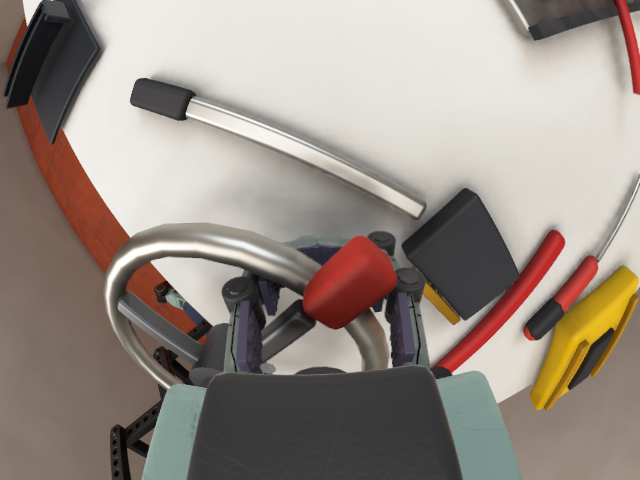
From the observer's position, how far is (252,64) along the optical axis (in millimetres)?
113

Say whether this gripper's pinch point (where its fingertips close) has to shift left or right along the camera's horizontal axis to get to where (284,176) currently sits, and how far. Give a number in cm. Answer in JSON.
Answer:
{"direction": "left", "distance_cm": 2.2}

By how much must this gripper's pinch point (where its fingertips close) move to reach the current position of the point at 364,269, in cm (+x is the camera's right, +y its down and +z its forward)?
(1.3, 0.6, -6.4)

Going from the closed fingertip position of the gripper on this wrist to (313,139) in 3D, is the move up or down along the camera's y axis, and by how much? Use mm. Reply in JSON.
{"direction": "up", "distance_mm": 60}

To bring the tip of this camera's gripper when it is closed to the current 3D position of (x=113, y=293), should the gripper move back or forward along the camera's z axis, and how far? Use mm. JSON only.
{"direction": "back", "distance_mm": 31}

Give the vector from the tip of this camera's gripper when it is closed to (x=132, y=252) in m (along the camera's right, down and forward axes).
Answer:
(-0.089, 0.003, -0.047)

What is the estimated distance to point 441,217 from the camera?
0.139 metres

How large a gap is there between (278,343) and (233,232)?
5.4cm

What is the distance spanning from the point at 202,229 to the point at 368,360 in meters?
0.102

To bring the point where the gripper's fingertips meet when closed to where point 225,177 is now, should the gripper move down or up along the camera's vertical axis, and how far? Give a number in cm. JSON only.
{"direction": "up", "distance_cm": 4.3}

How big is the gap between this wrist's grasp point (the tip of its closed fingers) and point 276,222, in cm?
3.6

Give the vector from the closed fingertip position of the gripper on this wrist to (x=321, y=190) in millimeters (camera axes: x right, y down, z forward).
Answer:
(0, -33, 7)

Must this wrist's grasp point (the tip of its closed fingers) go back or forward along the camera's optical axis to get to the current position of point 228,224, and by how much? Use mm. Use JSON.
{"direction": "forward", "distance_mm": 19}

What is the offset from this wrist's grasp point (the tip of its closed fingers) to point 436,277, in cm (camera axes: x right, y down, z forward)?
(7.6, 2.1, 1.0)

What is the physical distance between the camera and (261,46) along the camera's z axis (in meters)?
0.108

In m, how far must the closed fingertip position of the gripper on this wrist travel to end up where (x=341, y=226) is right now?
0.024

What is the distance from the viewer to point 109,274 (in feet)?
0.335

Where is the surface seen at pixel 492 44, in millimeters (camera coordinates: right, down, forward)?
(109, -124, 94)

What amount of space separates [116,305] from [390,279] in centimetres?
15.8

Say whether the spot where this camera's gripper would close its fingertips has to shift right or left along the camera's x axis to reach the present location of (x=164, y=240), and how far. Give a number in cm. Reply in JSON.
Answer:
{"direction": "left", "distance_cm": 6.6}
